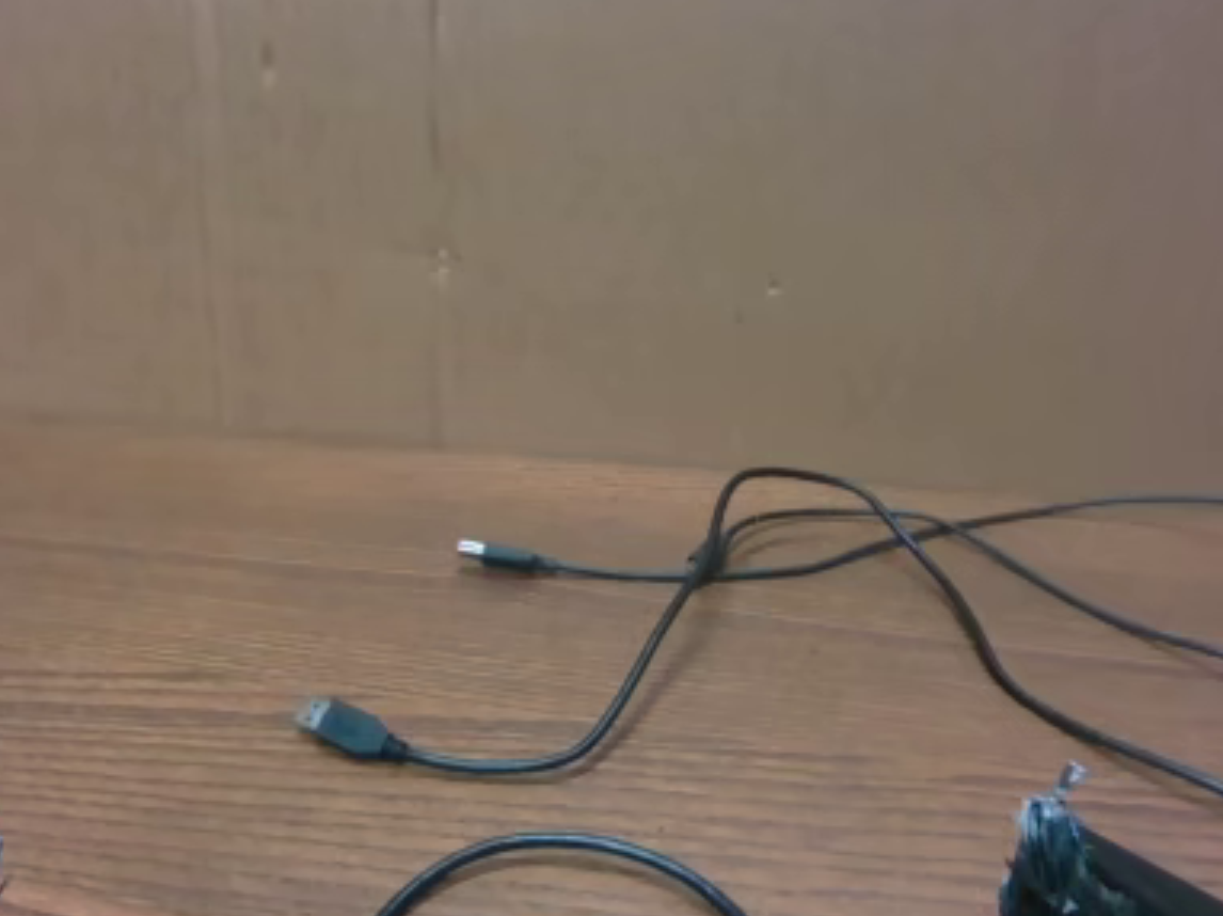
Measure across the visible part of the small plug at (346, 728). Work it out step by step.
Physical size ≈ 4.2 cm
Opposite edges: (306, 708), (401, 755)
Size in pixels = √((401 - 306)² + (755 - 708)²) = 106 px
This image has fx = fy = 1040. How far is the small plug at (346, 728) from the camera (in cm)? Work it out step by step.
Depth = focal length × physical size / size in pixels = 1040 × 4.2 / 106 = 41.2 cm
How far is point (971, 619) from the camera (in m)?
0.470
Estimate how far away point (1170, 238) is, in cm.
53.2
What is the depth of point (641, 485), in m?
0.607
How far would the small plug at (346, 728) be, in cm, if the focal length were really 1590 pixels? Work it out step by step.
Depth = focal length × physical size / size in pixels = 1590 × 4.2 / 106 = 63.0 cm
